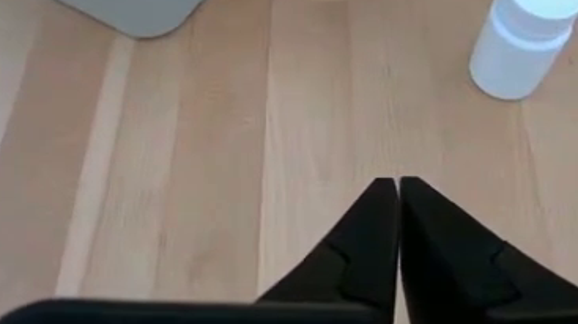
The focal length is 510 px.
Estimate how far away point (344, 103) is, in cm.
27.9
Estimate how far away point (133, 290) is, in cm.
23.2
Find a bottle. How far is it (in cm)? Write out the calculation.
Pixel: (540, 0)
Opposite edges: (490, 11), (561, 47)
Apparent span = sqrt((561 - 490)^2 + (47 - 11)^2) = 80 px
Real span ≈ 3.6 cm
Distance = focal length * real span / apparent span = 510 * 3.6 / 80 = 22.9 cm
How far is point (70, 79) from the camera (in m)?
0.29
